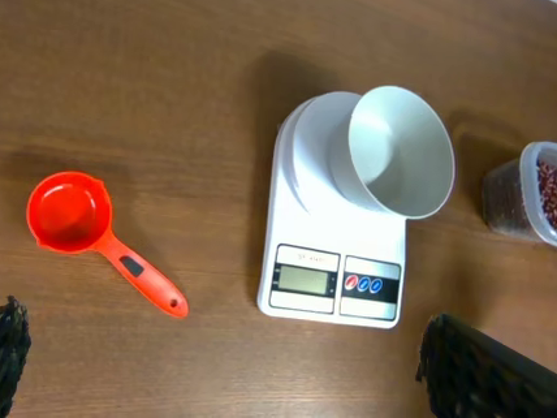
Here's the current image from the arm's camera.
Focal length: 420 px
### how far is the small orange plastic scoop in front of gripper along the direction its pointing
Report lengths in cm. Return JSON.
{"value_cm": 20.7}

### Does the white scale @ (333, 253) lie closer than 22cm to the tips of the claw? Return JSON.
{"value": false}

### Is the target, the small orange plastic scoop, left or right of where the fingers are? Return JSON.
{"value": "left"}

